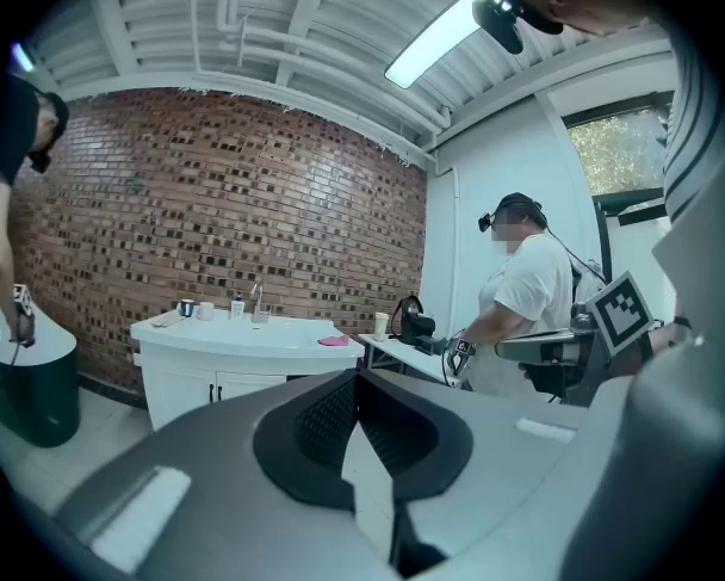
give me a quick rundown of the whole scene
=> A room with a white sink cabinet against a wall, with cups, a bottle and a pink cloth on top. A person in a white t-shirt and a head-mounted device stands at a white table on the right, and parts of other people show at the edges. The gripper's dark jaws are in the foreground.
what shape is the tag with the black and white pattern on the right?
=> square, tilted
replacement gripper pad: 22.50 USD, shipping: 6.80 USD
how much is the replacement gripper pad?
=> The replacement gripper pad is 22.50 USD.
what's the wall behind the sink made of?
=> It's a brick wall in reddish-brown tones with some darker bricks.
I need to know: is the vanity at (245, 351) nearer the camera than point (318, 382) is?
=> no
